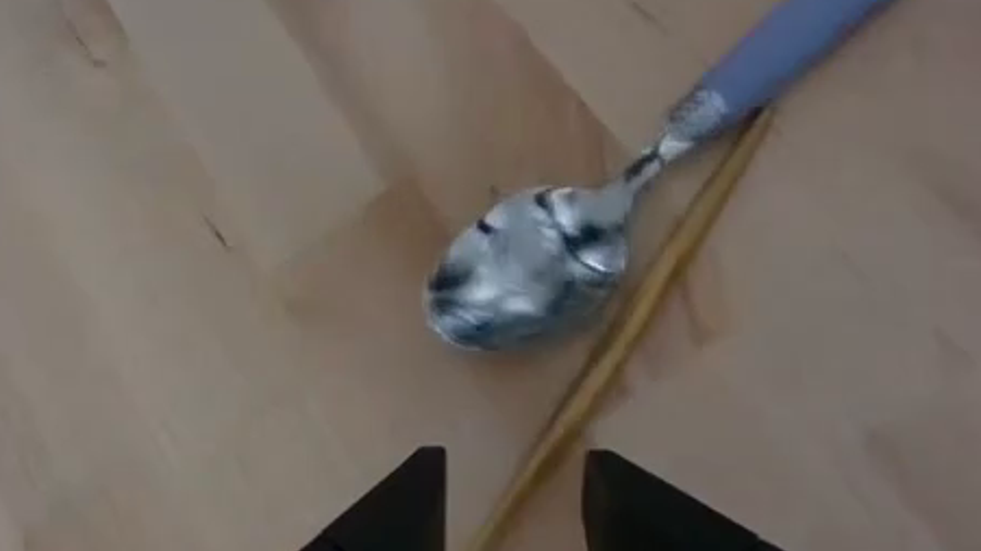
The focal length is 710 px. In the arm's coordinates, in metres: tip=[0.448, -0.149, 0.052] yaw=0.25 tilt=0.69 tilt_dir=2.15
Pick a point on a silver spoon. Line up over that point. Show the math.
Silver spoon: at (534, 264)
Going straight down, the gripper lands at: (568, 516)
Error right in the picture ≈ -0.003 m
Error up in the picture ≈ 0.053 m
Picture right, in the arm's axes = (cos(yaw), sin(yaw)) = (cos(0.25), sin(0.25)) = (0.969, 0.247)
Picture up, in the arm's axes = (-sin(yaw), cos(yaw)) = (-0.247, 0.969)
Move = error right · picture right + error up · picture up = -0.003 · (0.969, 0.247) + 0.053 · (-0.247, 0.969) = (-0.016, 0.051) m
Target = tip + move = (0.448, -0.149) + (-0.016, 0.051) = (0.432, -0.098) m
Distance to move = √((-0.016)² + 0.051²) = 0.053 m
Already lined up (within 0.02 m)? 0.053 ≥ 0.02, so no
